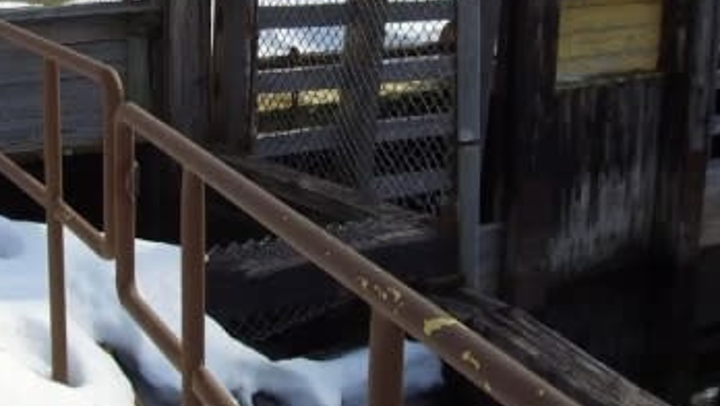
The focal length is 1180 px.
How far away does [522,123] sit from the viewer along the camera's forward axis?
722cm

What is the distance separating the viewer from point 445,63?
23.8ft

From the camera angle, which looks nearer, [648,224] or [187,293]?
[187,293]

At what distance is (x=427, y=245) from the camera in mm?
5779

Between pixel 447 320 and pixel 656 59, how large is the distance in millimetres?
7094

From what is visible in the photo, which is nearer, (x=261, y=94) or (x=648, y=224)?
(x=261, y=94)

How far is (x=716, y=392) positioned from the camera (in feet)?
25.6

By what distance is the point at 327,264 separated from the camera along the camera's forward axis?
192 cm

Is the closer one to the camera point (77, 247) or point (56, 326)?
point (56, 326)

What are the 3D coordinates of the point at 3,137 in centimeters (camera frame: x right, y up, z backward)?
(-203, 37, -659)

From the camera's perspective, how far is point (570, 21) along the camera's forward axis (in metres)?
7.87

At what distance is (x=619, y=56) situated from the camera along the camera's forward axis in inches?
321

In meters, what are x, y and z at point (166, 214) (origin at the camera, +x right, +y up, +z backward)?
(-1.16, -0.07, -7.04)

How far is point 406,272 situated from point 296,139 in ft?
5.25

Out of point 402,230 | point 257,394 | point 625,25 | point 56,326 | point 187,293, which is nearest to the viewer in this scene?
point 187,293

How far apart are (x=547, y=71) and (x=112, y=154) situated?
4584 mm

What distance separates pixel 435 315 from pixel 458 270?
4347 mm

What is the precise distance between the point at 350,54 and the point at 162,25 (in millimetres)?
1105

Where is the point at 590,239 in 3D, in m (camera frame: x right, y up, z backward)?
(1.55, -0.24, -8.16)

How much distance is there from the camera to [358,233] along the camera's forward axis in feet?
18.8

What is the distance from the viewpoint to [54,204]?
11.3 feet

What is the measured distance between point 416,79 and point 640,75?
1841 mm

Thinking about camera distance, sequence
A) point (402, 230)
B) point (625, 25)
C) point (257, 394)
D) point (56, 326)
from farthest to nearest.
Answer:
point (625, 25) → point (402, 230) → point (257, 394) → point (56, 326)
